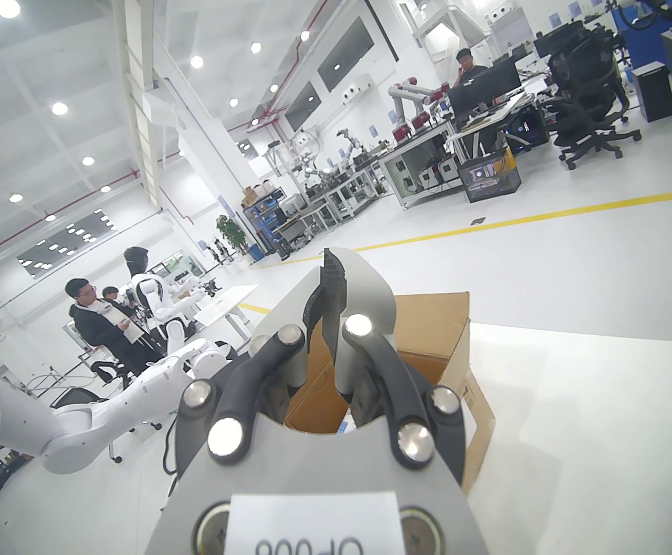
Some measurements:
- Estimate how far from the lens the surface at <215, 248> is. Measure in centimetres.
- That's 667 cm.
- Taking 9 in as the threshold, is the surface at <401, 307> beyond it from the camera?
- Yes
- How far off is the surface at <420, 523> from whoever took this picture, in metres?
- 0.05 m or so.
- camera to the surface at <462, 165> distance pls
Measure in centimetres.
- It's about 276 cm away.
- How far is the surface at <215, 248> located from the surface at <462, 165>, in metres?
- Around 5.99 m.
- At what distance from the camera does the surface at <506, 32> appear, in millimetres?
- Depth: 3851 mm.
